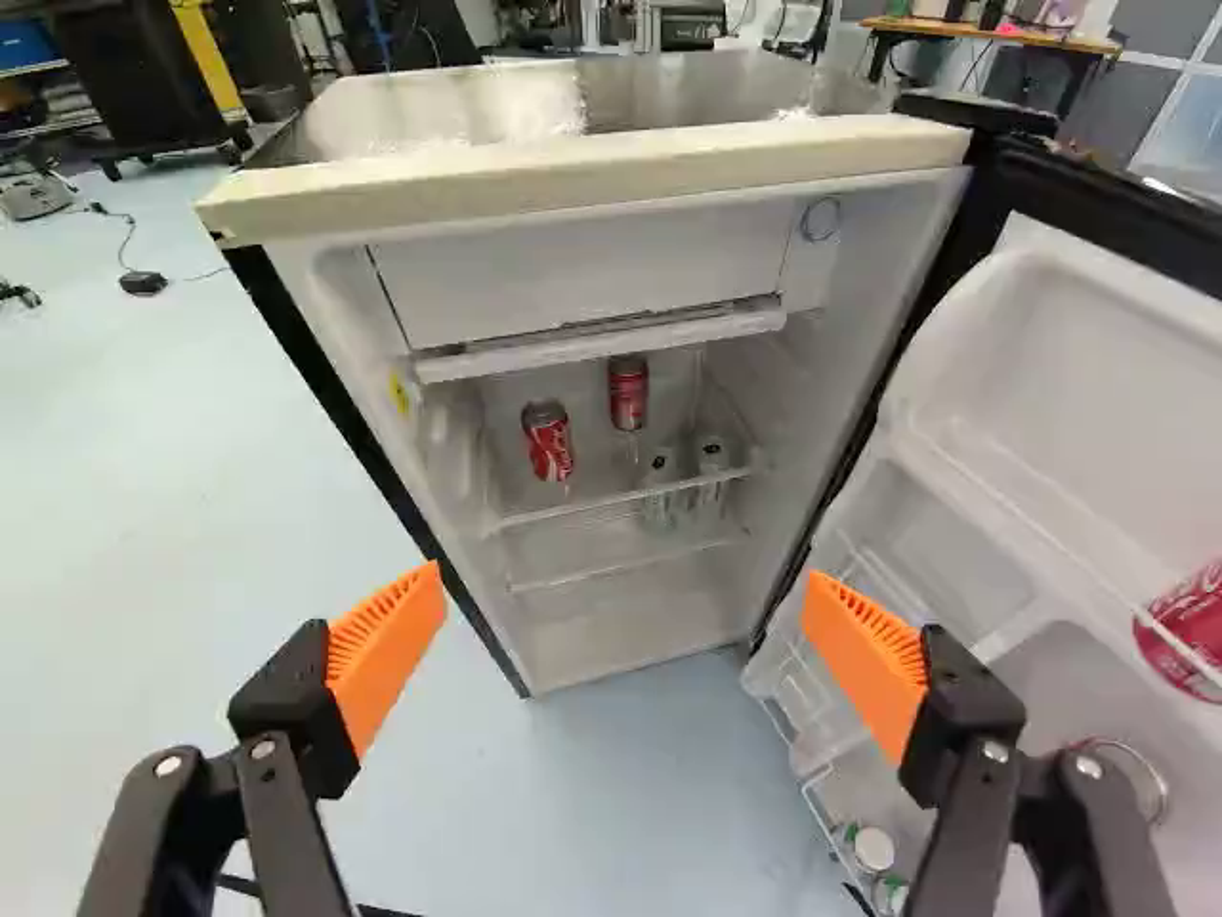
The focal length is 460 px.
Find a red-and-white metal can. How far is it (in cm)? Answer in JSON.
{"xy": [545, 419], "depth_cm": 55.5}
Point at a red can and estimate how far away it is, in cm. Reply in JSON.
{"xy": [625, 371], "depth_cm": 61.4}
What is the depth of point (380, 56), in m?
4.890
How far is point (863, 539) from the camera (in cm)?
41.8
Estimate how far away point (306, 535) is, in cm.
104.7
